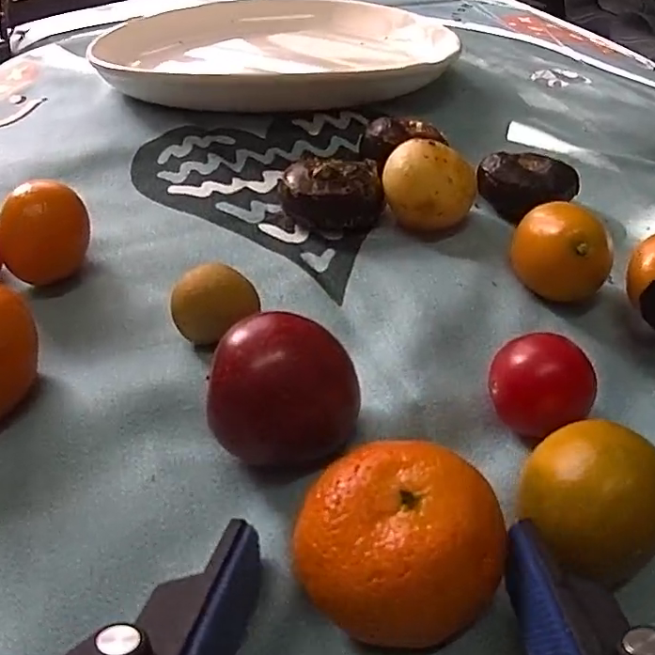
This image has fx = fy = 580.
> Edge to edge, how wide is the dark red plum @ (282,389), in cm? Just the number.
3.7
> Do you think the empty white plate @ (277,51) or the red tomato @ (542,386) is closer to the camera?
red tomato
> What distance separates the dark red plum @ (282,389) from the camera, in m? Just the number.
0.129
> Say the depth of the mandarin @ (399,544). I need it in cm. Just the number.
10.3
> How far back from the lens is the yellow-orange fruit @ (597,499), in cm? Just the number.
11.1
